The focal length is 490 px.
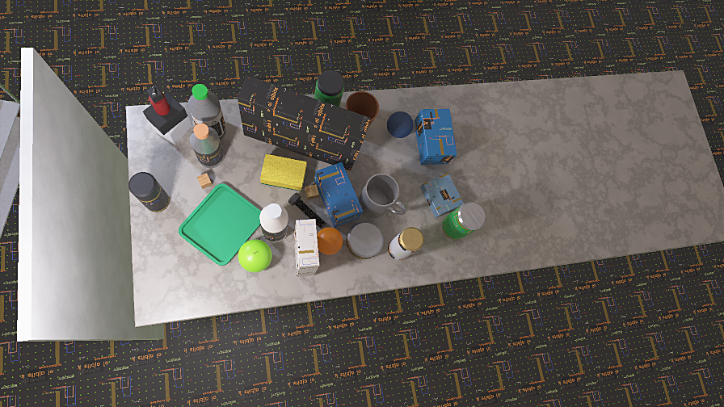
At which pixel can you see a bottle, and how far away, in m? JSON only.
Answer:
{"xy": [207, 109], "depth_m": 1.027}

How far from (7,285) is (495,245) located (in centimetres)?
161.8

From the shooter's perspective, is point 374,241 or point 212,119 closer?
point 212,119

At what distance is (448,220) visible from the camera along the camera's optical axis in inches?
45.69

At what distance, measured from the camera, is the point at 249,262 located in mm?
1048

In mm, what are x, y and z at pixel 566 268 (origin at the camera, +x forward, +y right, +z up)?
(2023, 846, -269)

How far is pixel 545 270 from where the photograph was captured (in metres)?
2.005

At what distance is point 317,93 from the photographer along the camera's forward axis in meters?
1.118

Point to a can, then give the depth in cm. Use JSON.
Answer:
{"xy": [464, 220], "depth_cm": 108.8}

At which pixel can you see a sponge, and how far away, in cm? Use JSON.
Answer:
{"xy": [283, 172], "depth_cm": 113.6}

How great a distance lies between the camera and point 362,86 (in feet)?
6.866

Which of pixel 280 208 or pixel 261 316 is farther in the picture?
pixel 261 316

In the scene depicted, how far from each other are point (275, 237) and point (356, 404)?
0.956 metres

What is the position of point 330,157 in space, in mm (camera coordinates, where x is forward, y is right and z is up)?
(1156, -73, 110)

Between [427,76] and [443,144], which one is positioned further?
[427,76]

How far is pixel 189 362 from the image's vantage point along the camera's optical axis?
5.582 ft

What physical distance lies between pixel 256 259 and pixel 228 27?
137.5 centimetres

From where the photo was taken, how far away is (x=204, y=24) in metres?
2.049

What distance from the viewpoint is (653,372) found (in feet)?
6.446

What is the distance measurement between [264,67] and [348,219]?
1157mm
